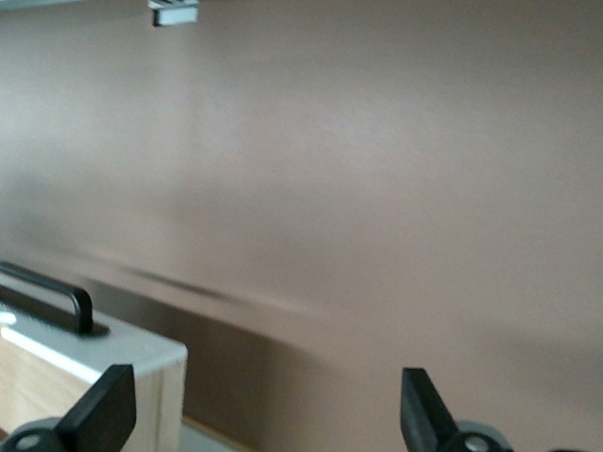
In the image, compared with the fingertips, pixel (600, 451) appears lower.
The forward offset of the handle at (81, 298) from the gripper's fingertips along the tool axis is 22.8 centimetres.
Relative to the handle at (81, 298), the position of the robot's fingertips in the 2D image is lower.
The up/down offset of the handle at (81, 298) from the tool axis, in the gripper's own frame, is 4.2 centimetres down.
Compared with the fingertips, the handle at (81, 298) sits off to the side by 18.0 centimetres left.
